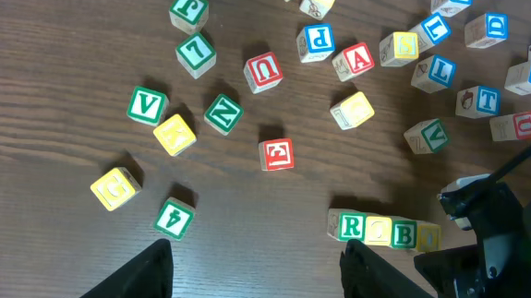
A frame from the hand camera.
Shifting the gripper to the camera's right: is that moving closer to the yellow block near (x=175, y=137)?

no

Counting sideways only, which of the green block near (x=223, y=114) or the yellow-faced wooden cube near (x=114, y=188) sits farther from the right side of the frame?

the yellow-faced wooden cube

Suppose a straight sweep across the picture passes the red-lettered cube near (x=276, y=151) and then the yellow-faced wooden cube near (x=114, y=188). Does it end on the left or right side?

left

